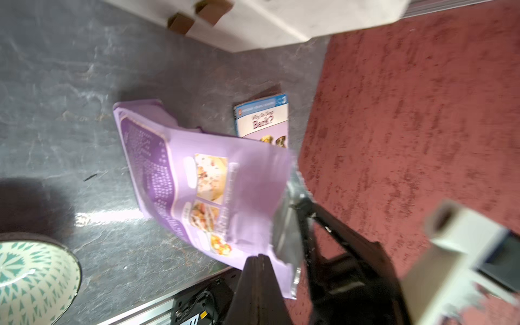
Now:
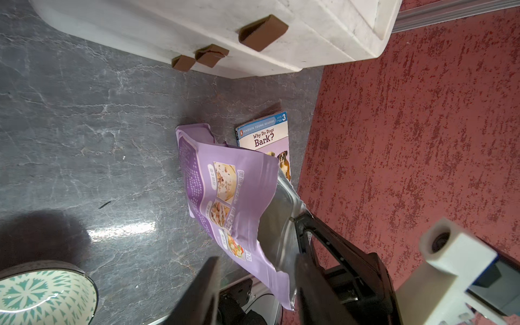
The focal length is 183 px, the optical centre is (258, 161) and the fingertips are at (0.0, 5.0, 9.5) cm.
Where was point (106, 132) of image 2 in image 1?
[92, 96]
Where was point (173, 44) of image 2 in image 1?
out of view
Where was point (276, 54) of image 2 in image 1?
[285, 13]
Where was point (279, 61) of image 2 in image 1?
[286, 25]
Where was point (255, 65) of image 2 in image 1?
[259, 29]
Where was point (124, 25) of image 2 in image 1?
out of view
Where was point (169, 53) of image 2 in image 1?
[165, 9]
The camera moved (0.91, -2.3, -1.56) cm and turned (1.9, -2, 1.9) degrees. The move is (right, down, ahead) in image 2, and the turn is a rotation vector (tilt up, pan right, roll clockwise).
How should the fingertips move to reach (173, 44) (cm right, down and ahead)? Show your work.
Same point in image 1: out of view, so can't triangulate
Depth by eye ≈ 19.5 cm
Right of the camera ≈ -9.0 cm
Down from the camera ≈ -11.7 cm
Offset = (right, down, depth) - fingertips = (-9.0, -11.7, 19.5) - (0.0, 5.0, 9.5) = (-9.0, -16.7, 10.0) cm
Between the fingers? no
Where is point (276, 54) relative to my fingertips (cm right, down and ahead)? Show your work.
Same point in image 1: (285, 13)
Lens distortion: small
Corrected for the turn = (285, 13) rotated by (-1.9, 2, -1.9) degrees = (286, 21)
Disparity in y = 21 - 54 = -33 px
Pixels from centre = 21 - 161 = -140 px
Depth = (focal length × move down - pixels from centre × move ahead) / disparity = (183 × (-2.3) - (-140) × (-1.56)) / (-33) = (-420.9 - 218.4) / (-33) = -639.3 / (-33) = 19.4 cm
Right of the camera ≈ 1.9 cm
Down from the camera ≈ -10.6 cm
Offset = (right, down, depth) - fingertips = (1.9, -10.6, 19.4) - (0.0, 5.0, 9.5) = (1.9, -15.6, 9.9) cm
Between the fingers? no
